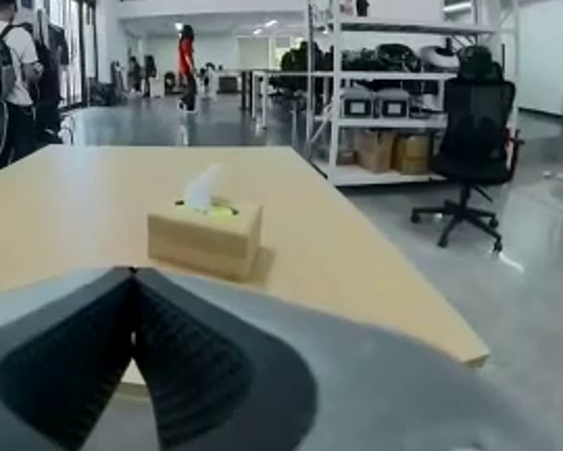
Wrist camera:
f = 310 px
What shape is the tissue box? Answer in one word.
Rectangular
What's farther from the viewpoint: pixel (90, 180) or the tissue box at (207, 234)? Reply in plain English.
In this photo, of pixel (90, 180) and the tissue box at (207, 234), the more distant one is pixel (90, 180).
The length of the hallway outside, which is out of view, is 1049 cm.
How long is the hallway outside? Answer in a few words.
1049 cm
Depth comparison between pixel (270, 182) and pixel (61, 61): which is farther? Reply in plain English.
Seen from the camera, of pixel (270, 182) and pixel (61, 61) the further one is pixel (61, 61).
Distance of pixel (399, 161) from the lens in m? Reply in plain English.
The distance from the camera to pixel (399, 161) is 2.717 m.
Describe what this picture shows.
A gripper is in front of a light wooden table with a tissue box on it, in a large room with shelves, an office chair and a few people in the background.
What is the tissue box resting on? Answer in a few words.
A light wooden table
